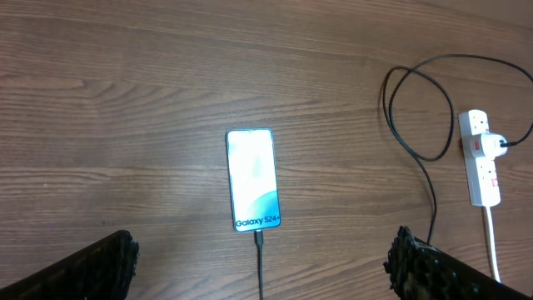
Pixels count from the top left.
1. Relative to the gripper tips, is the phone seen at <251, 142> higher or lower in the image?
Higher.
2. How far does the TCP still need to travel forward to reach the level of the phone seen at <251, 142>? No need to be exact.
0.32 m.
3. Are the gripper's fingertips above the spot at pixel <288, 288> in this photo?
Yes.
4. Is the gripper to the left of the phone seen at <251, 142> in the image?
No.
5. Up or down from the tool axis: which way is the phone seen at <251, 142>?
Down.
